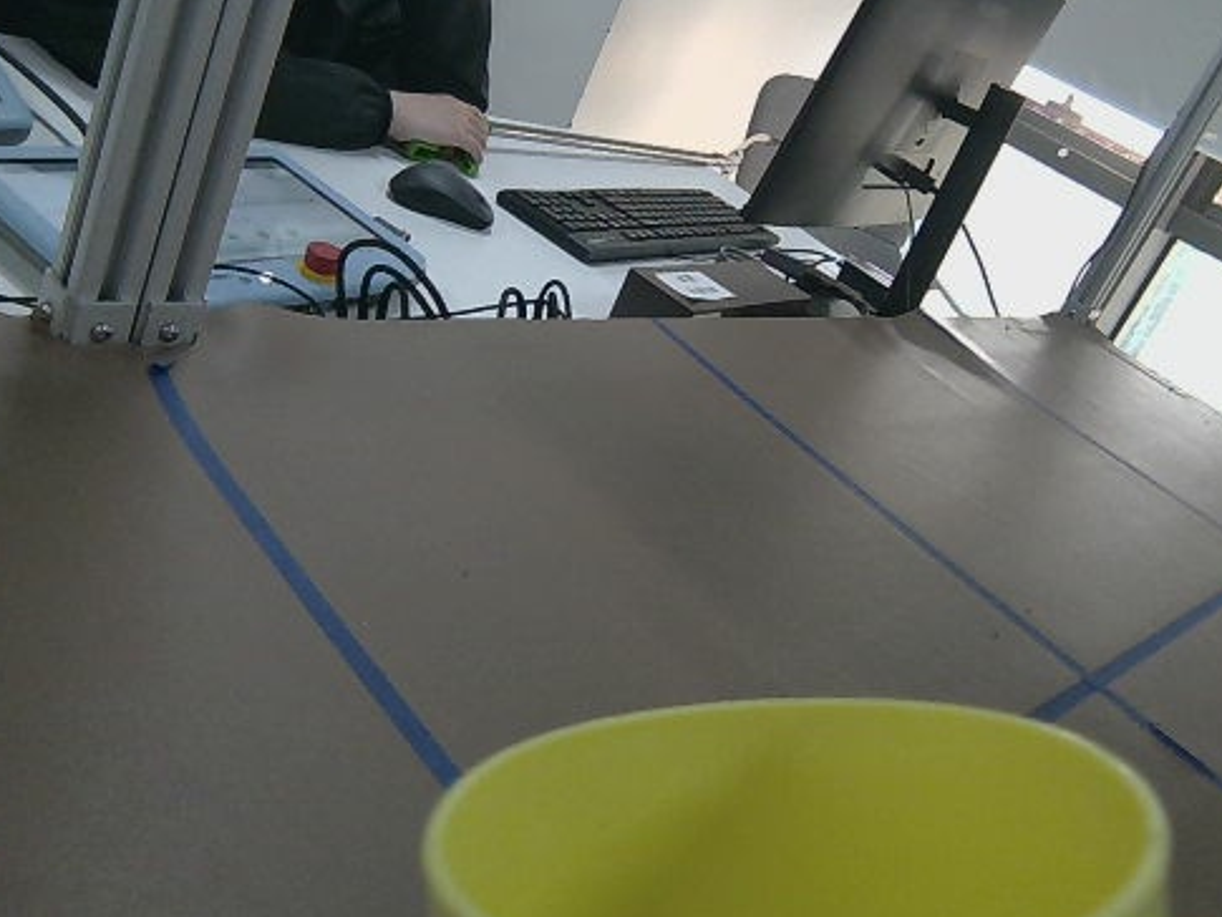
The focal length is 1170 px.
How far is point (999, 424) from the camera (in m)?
0.996
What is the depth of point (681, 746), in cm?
15.5
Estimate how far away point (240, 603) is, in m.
0.448
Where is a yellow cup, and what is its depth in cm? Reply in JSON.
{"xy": [739, 820], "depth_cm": 15.4}
